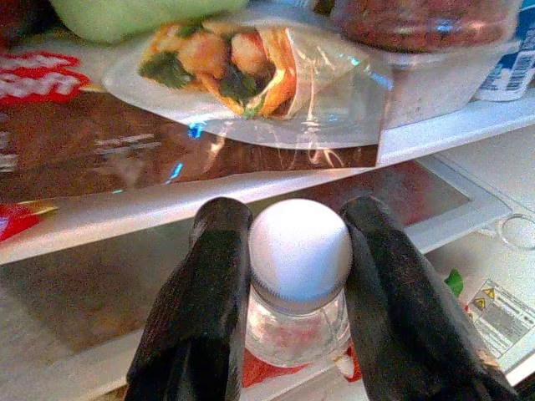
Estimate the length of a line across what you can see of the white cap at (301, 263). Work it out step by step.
Real size ≈ 2.9 cm
Edges: (296, 199), (306, 313)
Size in the image = √((306 − 296)² + (313 − 199)²) = 114 px
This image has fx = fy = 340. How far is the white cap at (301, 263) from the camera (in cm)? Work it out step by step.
Distance = focal length × real size ÷ size in the image = 340 × 2.9 ÷ 114 = 8.6 cm
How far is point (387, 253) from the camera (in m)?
0.07
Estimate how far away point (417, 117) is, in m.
0.20
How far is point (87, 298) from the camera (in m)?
0.28
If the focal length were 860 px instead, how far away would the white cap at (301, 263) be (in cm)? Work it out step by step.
Distance = focal length × real size ÷ size in the image = 860 × 2.9 ÷ 114 = 21.9 cm
